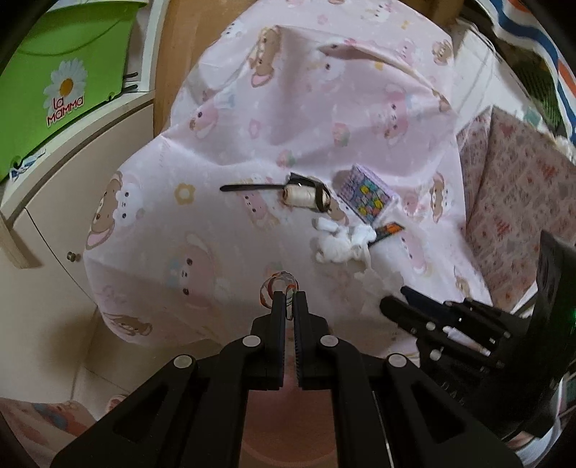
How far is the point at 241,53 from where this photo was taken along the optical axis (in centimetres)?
26.6

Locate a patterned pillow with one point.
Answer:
(515, 202)

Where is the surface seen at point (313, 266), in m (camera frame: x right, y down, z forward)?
(0.026, 0.025, 0.208)

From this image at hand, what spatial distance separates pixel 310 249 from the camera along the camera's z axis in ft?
0.72

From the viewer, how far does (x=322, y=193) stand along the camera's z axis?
0.25 m

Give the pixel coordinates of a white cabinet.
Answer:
[54,202]

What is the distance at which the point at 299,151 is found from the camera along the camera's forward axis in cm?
28.2

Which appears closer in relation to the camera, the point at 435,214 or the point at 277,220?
the point at 277,220

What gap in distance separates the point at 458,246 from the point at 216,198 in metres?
0.42

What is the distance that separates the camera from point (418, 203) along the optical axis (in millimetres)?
329

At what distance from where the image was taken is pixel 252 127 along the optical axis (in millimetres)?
253

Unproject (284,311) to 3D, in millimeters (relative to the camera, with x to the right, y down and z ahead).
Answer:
(-1, 34, 103)

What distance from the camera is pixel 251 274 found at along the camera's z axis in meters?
0.18

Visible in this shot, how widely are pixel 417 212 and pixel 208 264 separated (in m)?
0.34

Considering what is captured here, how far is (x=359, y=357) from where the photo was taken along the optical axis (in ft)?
0.22

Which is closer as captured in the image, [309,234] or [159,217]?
[159,217]

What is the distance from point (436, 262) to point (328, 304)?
199 mm

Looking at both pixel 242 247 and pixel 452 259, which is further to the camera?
pixel 452 259

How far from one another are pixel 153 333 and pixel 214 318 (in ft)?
0.68
